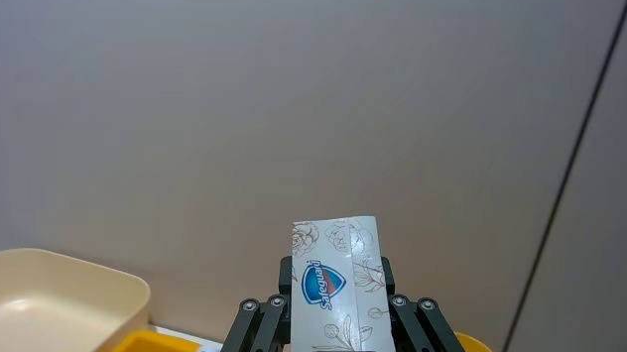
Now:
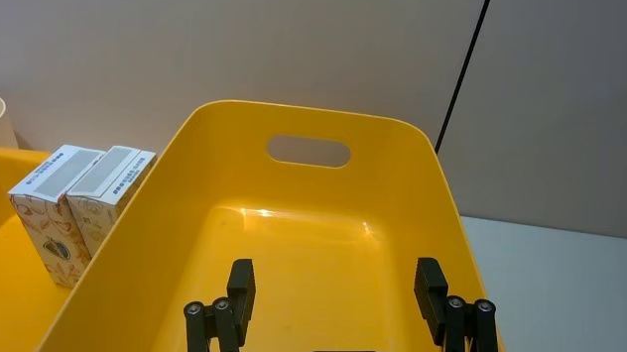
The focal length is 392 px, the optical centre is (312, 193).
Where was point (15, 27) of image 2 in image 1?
[172, 234]
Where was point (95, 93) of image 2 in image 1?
[216, 283]
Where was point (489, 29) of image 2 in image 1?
[545, 270]
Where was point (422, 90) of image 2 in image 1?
[489, 309]
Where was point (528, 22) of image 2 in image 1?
[577, 268]
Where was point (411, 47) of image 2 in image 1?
[479, 277]
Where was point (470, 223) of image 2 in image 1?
out of view
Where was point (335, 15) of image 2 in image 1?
[418, 250]
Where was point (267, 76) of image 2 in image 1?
hidden
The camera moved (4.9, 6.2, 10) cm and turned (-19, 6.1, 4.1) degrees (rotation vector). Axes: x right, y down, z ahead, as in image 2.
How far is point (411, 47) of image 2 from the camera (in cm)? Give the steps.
Match in image 1: (479, 277)
Lens distortion: small
With the camera's turn undone = (479, 277) rotated by (19, -6.1, -4.1) degrees = (431, 135)
Shift in y = 135 − 47 = 88 px
Pixels from centre = 135 − 193 = -58 px
Depth = (focal length × move down − pixels from centre × move ahead) ÷ shift = (392 × 6.2 − (-58) × 10) ÷ 88 = (2430.4 − (-580)) ÷ 88 = 3010.4 ÷ 88 = 34.2 cm
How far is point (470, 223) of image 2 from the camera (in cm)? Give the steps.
Match in image 1: out of view, so can't triangulate
Estimated depth ≈ 42.7 cm
